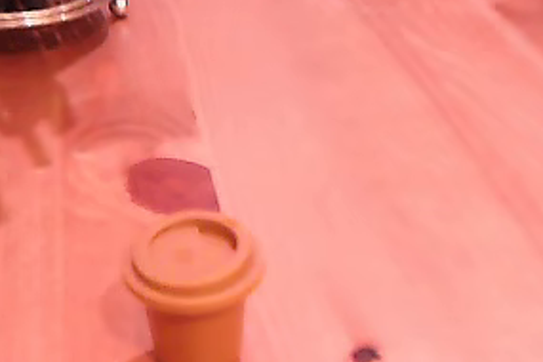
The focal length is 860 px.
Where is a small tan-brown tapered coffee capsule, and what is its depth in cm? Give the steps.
Location: (195, 273)
Endpoints: (127, 275), (242, 308)
Apparent size = √((242 - 127)² + (308 - 275)²) = 120 px
Physical size ≈ 2.5 cm
Distance = focal length · physical size / apparent size = 860 · 2.5 / 120 = 17.9 cm
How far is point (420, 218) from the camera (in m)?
0.248
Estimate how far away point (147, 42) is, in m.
0.344
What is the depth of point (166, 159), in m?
0.274
